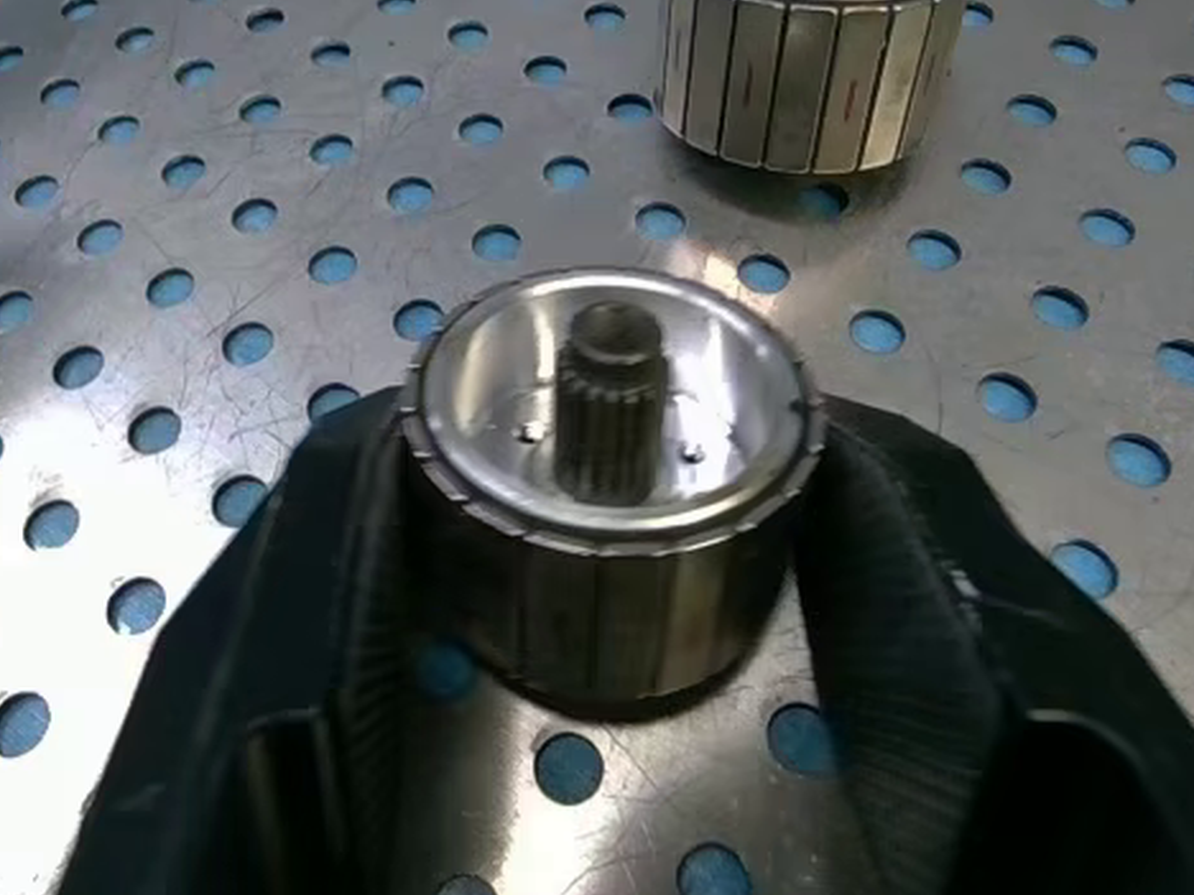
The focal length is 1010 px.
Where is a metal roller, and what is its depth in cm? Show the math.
Pixel: (812, 14)
Opposite edges: (665, 24), (955, 39)
Span in the image = √((955 − 665)² + (39 − 24)²) = 290 px
Actual span ≈ 3.4 cm
Distance from the camera = focal length × actual span ÷ span in the image = 1010 × 3.4 ÷ 290 = 11.8 cm
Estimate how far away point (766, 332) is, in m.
0.089
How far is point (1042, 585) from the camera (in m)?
0.064
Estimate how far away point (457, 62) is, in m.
0.155
